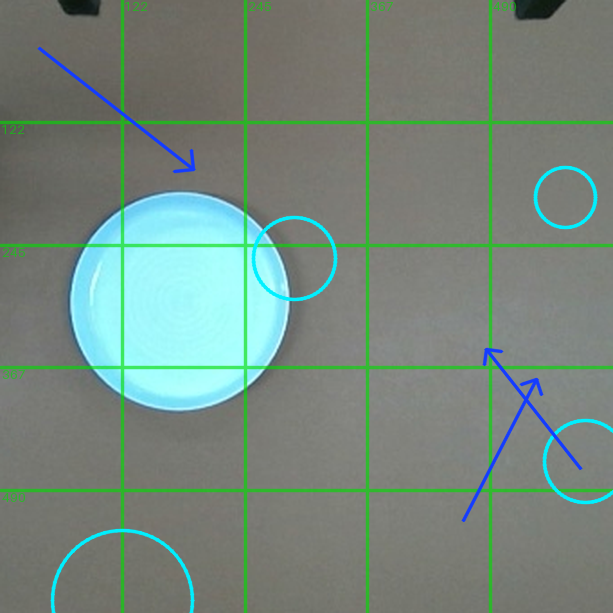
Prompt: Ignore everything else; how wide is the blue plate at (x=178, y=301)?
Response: 189 mm

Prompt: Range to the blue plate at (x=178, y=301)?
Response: 608 mm

